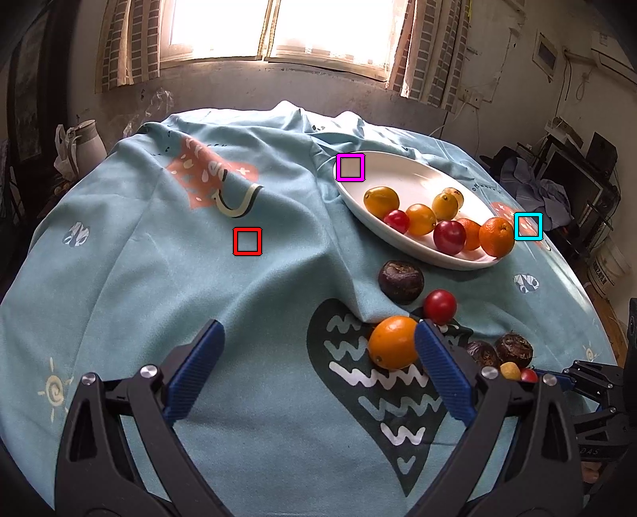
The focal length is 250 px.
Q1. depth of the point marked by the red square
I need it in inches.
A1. 8.5 inches

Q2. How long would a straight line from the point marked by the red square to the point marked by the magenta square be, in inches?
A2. 7.7 inches

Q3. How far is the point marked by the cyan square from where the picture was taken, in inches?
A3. 14.3 inches

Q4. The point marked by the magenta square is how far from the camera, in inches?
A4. 13.1 inches

